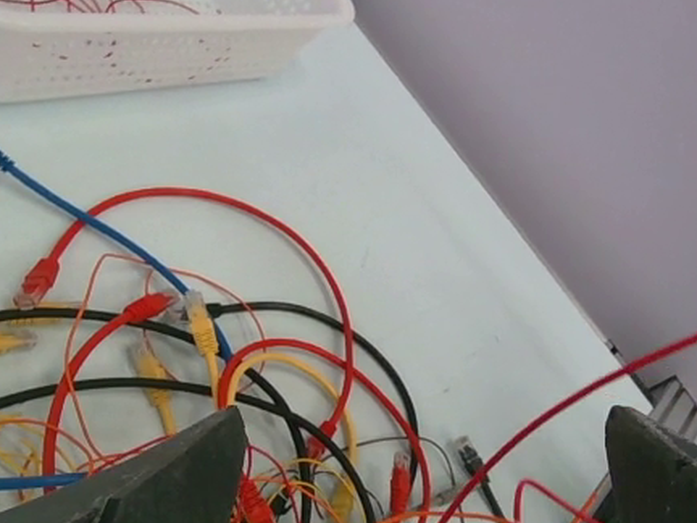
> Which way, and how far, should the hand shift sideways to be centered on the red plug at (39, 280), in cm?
23.2 cm to the left
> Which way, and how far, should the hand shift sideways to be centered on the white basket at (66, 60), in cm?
24.0 cm to the left
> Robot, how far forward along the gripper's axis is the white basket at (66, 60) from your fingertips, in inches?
roughly 13.1 in
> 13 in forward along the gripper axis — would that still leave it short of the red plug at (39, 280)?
no
